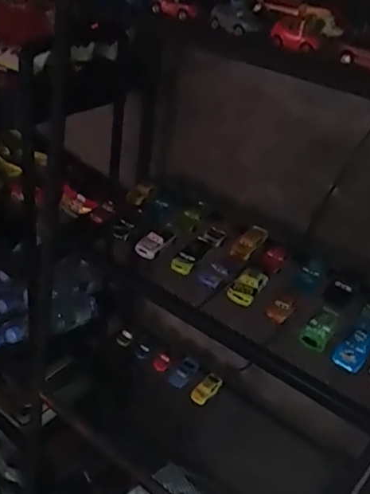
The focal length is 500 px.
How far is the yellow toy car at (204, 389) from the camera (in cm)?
105.1
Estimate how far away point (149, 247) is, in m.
0.775
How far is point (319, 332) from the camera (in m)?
0.658
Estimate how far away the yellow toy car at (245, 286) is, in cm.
72.3
